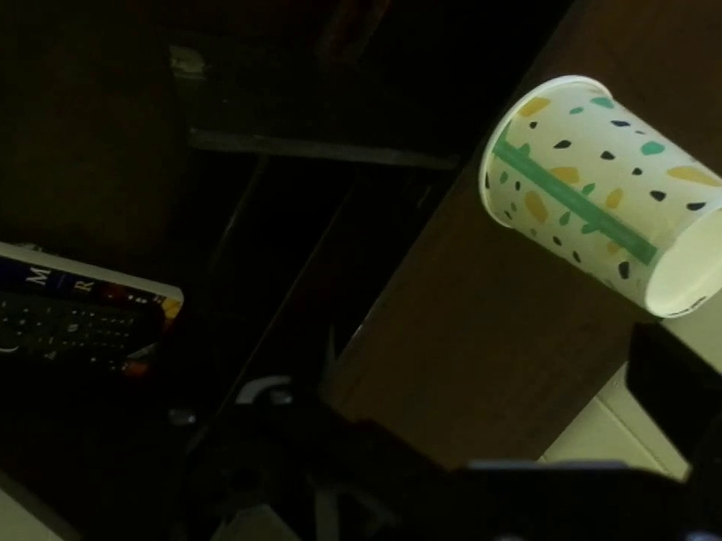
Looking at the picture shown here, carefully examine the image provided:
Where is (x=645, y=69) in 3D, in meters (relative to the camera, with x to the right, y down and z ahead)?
(0.155, -0.110, 0.296)

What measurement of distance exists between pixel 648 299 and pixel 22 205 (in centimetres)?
47.5

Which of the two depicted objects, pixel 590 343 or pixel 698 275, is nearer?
pixel 698 275

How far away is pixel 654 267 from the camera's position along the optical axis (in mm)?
215

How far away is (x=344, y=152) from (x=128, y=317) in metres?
0.321

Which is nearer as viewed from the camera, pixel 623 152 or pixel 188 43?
pixel 623 152

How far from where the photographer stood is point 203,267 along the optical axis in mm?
561

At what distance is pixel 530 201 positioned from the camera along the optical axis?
0.267 metres

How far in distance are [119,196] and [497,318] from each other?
1.132 feet

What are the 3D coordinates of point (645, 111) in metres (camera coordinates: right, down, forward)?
(0.165, -0.092, 0.314)

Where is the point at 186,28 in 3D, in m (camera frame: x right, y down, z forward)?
(-0.137, -0.190, 0.440)

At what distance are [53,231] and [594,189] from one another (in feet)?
1.476

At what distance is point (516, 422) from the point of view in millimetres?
451

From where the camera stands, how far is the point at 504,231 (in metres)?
0.323

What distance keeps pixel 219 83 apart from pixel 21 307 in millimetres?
277

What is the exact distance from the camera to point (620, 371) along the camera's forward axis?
18.39 inches

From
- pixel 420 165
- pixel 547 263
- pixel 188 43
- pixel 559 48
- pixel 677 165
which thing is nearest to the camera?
pixel 677 165

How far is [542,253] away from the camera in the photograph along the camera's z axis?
0.347m

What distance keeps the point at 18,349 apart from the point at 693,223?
51.7 cm

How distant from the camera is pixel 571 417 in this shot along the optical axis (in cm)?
47.9

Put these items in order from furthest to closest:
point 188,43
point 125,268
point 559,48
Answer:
point 125,268 → point 188,43 → point 559,48

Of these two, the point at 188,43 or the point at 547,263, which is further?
the point at 188,43

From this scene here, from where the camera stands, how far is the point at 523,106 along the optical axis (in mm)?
275
